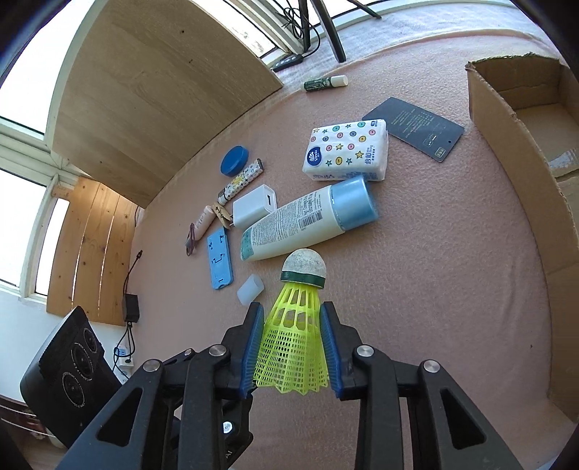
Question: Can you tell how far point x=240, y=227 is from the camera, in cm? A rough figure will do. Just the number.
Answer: 24

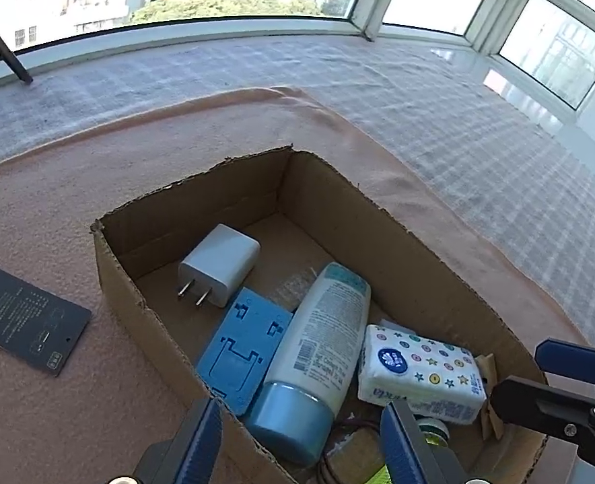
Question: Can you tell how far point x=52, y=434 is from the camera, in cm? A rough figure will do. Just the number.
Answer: 18

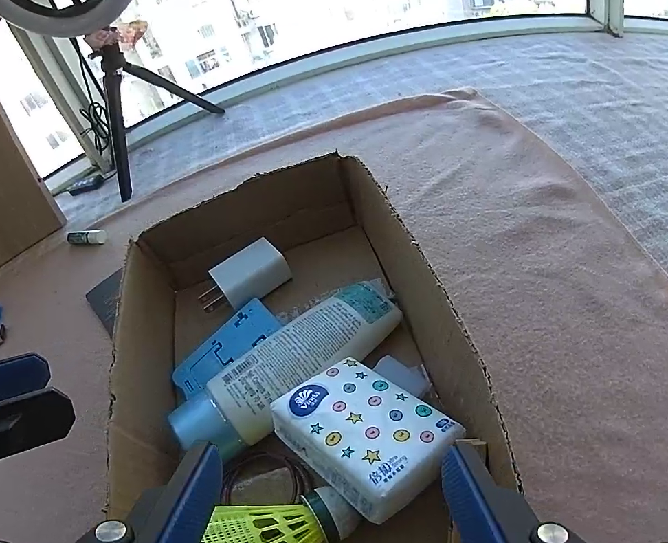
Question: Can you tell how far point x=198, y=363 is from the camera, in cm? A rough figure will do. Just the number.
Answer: 26

